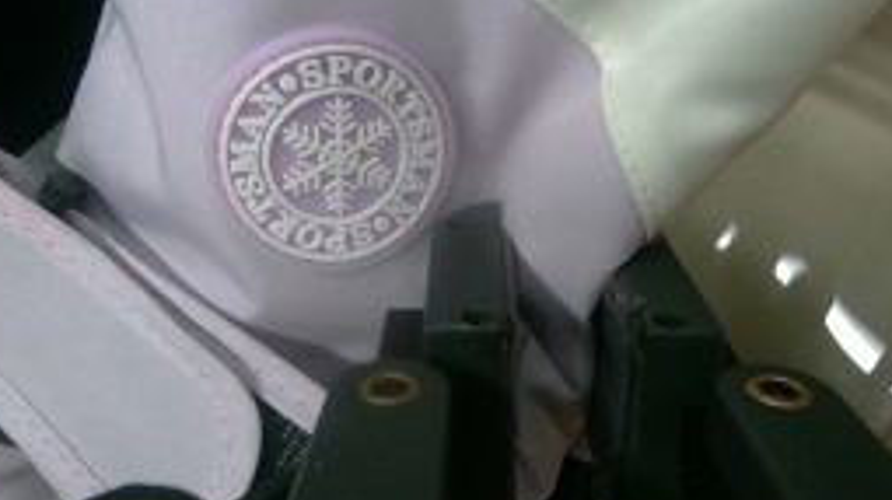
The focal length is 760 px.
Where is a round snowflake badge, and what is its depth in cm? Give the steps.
Pixel: (327, 152)
Endpoints: (218, 150), (449, 150)
Apparent span = 449 − 218 = 231 px
Actual span ≈ 2.7 cm
Distance from the camera = focal length × actual span ÷ apparent span = 760 × 2.7 ÷ 231 = 8.9 cm
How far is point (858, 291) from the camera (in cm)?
20.7
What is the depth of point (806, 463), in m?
0.063
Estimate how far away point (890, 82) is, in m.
0.232
